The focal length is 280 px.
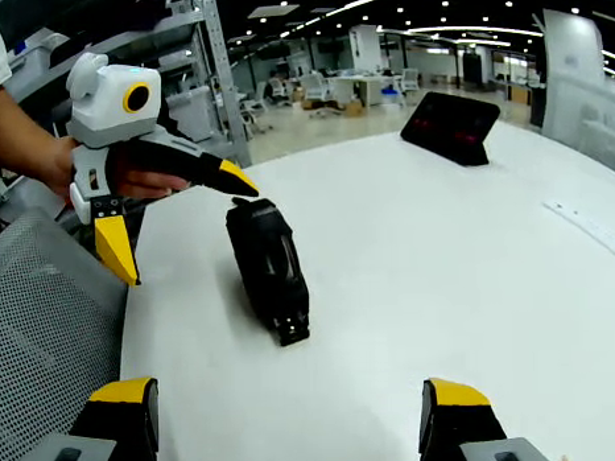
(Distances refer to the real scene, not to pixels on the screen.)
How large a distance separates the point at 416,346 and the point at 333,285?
0.322 feet

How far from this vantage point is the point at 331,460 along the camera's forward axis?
0.12 m

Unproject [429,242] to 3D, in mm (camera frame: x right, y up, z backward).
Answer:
(132, -12, -282)

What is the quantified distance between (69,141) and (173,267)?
0.20m

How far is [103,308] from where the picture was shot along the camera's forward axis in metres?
0.24

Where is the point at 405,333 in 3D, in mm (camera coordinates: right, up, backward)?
(75, -76, -190)

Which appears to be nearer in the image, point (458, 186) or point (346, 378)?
point (346, 378)

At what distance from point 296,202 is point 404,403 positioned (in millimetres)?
317

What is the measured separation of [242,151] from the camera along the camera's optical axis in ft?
3.35

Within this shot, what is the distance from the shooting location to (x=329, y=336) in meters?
0.20

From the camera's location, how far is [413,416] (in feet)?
0.44

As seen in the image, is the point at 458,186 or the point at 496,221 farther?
the point at 458,186

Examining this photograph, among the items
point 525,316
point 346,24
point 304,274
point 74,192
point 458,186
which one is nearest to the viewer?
point 74,192

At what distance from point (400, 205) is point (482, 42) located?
21.972ft

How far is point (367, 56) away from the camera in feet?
16.45

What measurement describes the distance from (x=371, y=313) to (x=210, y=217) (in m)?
0.30

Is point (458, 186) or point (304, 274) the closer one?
point (304, 274)

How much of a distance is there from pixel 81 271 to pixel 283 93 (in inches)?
226.60

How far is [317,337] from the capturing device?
0.20m

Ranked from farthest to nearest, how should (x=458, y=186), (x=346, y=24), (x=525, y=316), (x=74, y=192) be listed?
(x=346, y=24), (x=458, y=186), (x=525, y=316), (x=74, y=192)

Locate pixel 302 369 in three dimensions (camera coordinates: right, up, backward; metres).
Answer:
(-0.002, -0.097, -0.179)

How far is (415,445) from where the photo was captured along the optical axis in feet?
0.39

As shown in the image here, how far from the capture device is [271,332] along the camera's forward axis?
214mm
